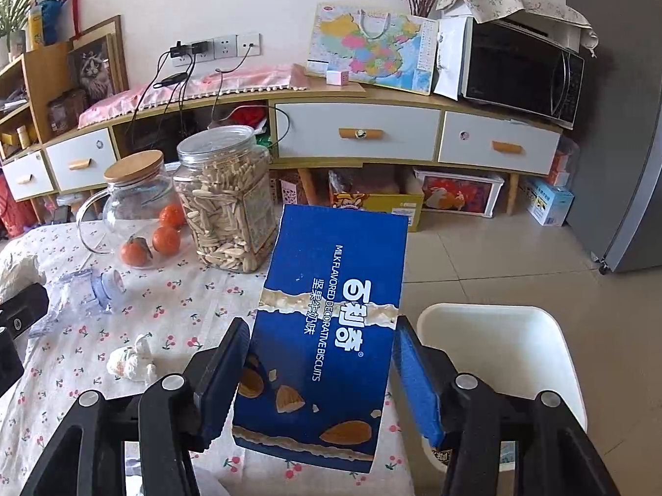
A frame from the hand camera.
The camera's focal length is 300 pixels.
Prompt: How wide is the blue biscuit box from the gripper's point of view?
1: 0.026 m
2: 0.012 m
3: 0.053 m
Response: 3

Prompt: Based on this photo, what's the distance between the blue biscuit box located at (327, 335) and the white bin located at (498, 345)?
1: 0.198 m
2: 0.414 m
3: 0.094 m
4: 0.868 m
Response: 2

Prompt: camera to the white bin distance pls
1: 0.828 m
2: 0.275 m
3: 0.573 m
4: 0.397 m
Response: 4

